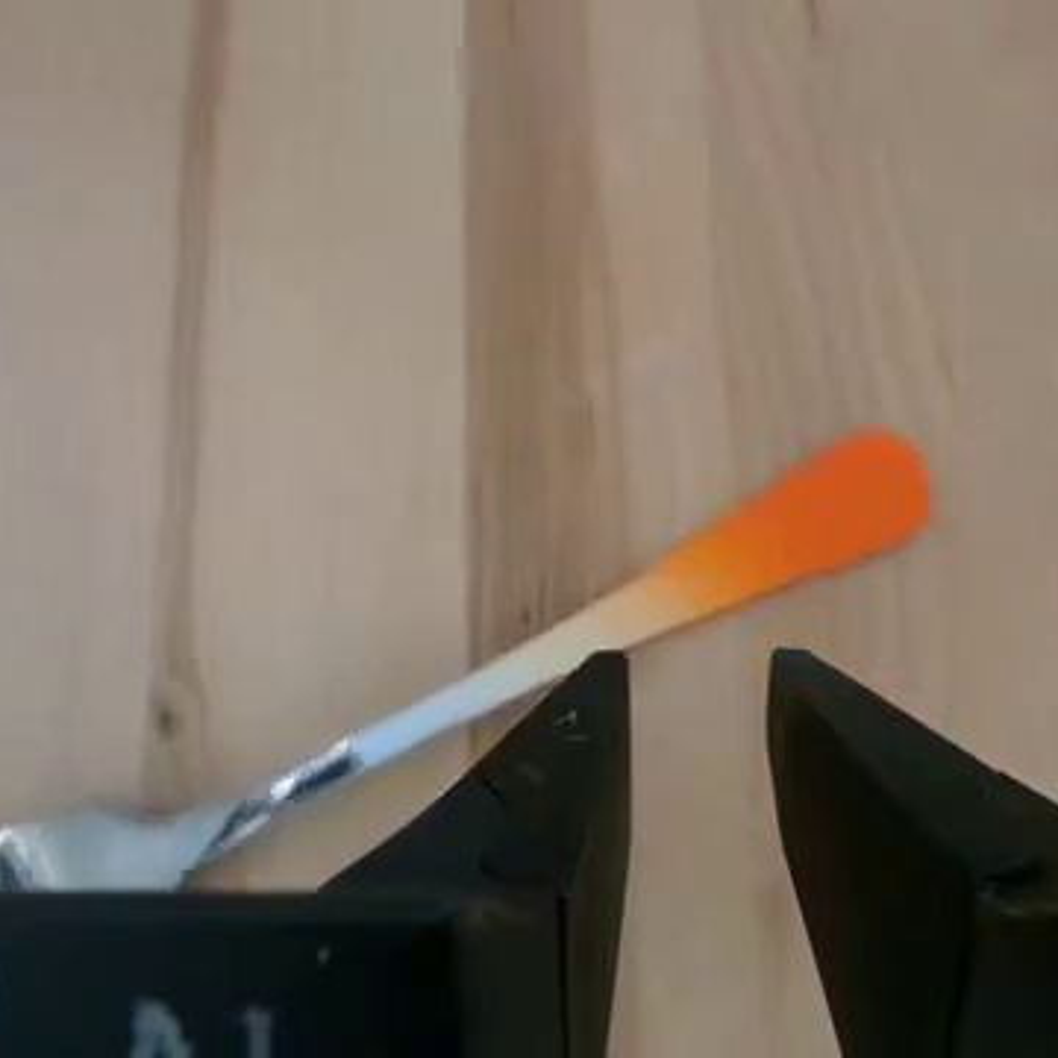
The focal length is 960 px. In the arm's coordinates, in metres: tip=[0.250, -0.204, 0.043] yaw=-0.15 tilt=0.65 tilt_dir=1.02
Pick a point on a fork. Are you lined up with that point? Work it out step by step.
Fork: at (606, 621)
Spot straight below the gripper: (571, 729)
Gap right in the image ≈ 0.005 m
Gap up in the image ≈ 0.019 m
Image right, in the arm's axes = (cos(yaw), sin(yaw)) = (cos(-0.15), sin(-0.15)) = (0.989, -0.149)
Image up, in the arm's axes = (-sin(yaw), cos(yaw)) = (0.149, 0.989)
Move = gap right * image right + gap up * image up = 0.005 * (0.989, -0.149) + 0.019 * (0.149, 0.989) = (0.008, 0.018) m
Goal = tip + move = (0.250, -0.204) + (0.008, 0.018) = (0.258, -0.186) m
Distance to move = sqrt(0.008^2 + 0.018^2) = 0.01970 m
Lined up (within 0.02 m)? 0.01970 < 0.02, so yes
